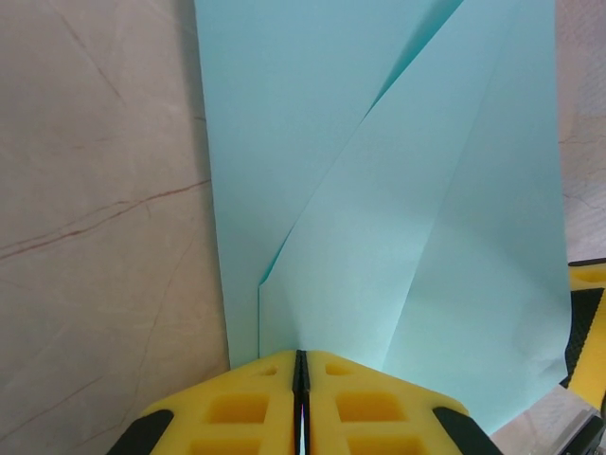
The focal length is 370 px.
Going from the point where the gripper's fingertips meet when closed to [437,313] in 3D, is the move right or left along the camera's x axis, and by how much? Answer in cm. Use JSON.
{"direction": "right", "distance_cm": 4.5}

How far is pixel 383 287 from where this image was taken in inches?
4.05

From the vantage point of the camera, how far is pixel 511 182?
0.420 feet

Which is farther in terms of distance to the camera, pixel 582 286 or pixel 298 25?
pixel 582 286

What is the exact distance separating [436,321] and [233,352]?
0.232 ft

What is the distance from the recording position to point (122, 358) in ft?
0.219

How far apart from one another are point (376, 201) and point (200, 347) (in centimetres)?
5.3

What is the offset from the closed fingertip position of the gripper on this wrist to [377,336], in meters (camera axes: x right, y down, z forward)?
(0.022, -0.004, 0.015)

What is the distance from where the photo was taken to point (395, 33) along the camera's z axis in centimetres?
8.2

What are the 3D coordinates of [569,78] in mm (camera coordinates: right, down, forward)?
(102, -57, 138)

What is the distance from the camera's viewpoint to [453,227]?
0.114 m

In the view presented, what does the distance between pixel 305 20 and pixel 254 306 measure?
5.8 centimetres

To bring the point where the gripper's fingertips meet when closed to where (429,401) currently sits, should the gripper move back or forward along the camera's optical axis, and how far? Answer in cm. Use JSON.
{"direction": "back", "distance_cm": 2.9}

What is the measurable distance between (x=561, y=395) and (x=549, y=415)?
0.056ft

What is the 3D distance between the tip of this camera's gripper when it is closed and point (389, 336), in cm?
3.3

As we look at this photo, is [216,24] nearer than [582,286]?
Yes

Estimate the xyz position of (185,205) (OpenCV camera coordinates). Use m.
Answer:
(-0.020, -0.004, 0.066)

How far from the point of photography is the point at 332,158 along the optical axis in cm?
8.2

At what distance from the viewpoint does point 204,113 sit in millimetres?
63

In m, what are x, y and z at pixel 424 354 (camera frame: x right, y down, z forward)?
(0.042, 0.041, 0.121)

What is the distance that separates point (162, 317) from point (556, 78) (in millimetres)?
151

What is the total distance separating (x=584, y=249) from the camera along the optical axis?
20.6 centimetres

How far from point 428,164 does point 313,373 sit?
0.061 metres

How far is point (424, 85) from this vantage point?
91 mm

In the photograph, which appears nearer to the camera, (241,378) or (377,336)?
(241,378)
